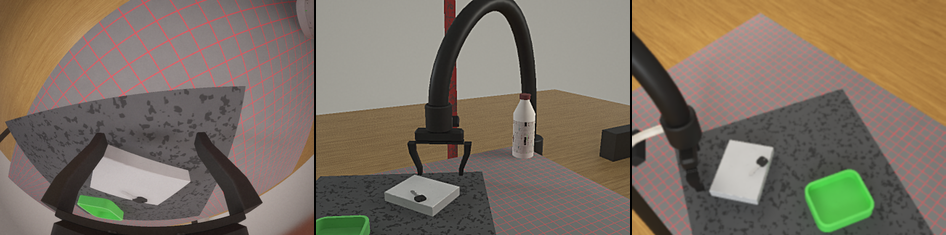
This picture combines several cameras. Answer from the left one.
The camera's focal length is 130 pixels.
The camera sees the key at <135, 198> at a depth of 18cm.
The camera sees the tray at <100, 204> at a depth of 22cm.
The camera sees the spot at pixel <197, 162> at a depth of 17cm.
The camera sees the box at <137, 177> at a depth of 15cm.
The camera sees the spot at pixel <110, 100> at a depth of 12cm.
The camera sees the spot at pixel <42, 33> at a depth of 63cm.
